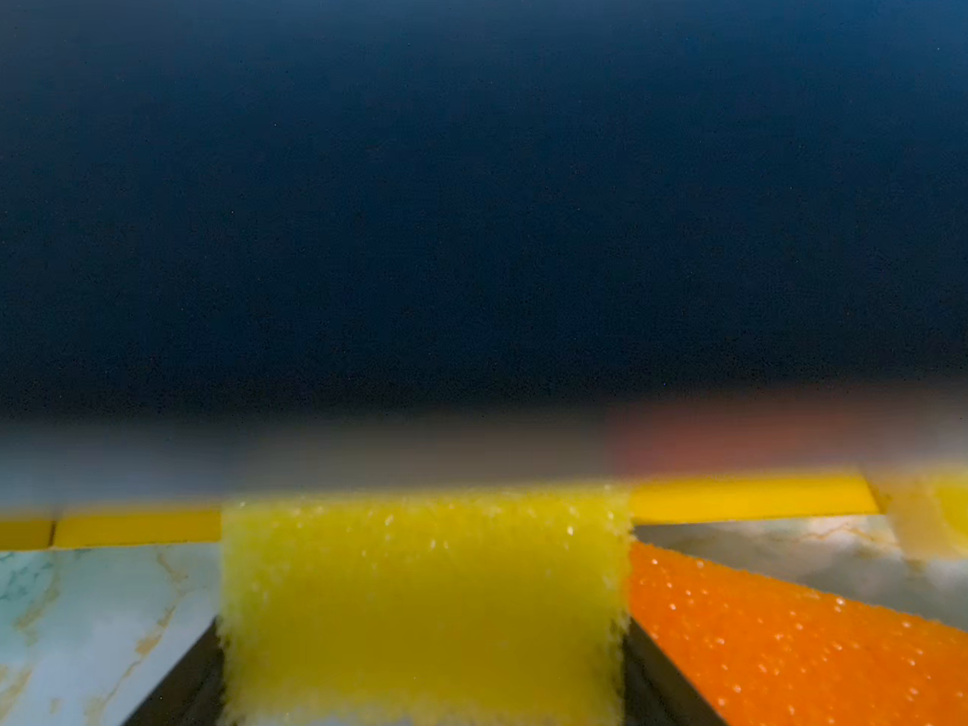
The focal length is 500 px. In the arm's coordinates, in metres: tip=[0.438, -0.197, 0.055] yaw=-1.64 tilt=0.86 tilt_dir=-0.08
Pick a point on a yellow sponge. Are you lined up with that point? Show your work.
Yellow sponge: at (422, 591)
Going straight down, the gripper lands at: (413, 628)
Gap right in the picture ≈ 0.002 m
Gap up in the picture ≈ 0.007 m
Picture right, in the arm's axes = (cos(yaw), sin(yaw)) = (cos(-1.64), sin(-1.64)) = (-0.069, -0.998)
Picture up, in the arm's axes = (-sin(yaw), cos(yaw)) = (0.998, -0.069)
Move = gap right * picture right + gap up * picture up = 0.002 * (-0.069, -0.998) + 0.007 * (0.998, -0.069) = (0.007, -0.002) m
Goal = tip + move = (0.438, -0.197) + (0.007, -0.002) = (0.445, -0.199) m
Distance to move = sqrt(0.007^2 + (-0.002)^2) = 0.007 m
Lined up (within 0.02 m)? 0.007 < 0.02, so yes
